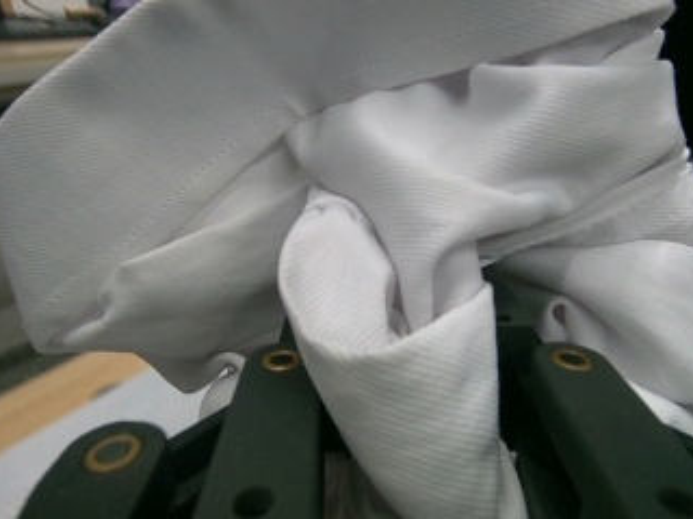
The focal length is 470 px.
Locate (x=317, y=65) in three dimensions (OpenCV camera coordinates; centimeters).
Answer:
(-0.5, -3.6, 8.6)

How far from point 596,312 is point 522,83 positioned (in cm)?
5.3

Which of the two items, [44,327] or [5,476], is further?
[5,476]

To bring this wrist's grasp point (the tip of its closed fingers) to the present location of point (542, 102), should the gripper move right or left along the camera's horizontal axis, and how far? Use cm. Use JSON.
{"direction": "right", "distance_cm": 2.3}

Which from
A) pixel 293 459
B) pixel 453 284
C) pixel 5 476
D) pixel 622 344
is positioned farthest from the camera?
pixel 5 476

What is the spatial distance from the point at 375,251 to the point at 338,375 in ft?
0.08

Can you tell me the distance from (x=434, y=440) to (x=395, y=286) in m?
0.03

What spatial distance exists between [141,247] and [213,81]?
0.04 m

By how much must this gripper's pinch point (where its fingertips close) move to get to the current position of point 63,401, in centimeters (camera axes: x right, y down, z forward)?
(-28.0, 12.8, 33.3)

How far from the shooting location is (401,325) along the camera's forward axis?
7.9 cm

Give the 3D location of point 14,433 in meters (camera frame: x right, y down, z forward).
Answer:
(-0.292, 0.153, 0.411)

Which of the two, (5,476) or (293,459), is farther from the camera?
(5,476)

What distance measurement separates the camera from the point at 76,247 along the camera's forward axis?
94mm

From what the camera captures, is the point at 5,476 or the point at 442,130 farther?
the point at 5,476

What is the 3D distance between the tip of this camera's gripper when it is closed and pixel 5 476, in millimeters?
411

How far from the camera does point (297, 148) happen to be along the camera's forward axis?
0.09 meters

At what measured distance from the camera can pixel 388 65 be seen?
86 millimetres

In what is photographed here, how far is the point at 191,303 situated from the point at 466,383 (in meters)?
0.06

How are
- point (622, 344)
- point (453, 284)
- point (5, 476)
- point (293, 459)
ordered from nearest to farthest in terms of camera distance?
point (293, 459)
point (453, 284)
point (622, 344)
point (5, 476)

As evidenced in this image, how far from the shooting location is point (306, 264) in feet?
0.25

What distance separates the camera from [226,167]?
0.310ft

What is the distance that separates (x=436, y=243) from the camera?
0.08 metres

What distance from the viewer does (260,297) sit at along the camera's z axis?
0.10 meters

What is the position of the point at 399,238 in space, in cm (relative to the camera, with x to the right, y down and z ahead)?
(0.9, -0.3, 8.0)

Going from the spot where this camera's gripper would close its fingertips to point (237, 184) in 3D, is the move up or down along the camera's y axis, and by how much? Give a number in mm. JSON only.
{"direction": "up", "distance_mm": 23}

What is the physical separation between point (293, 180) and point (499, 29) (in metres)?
0.05

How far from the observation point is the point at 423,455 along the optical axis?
0.06 meters
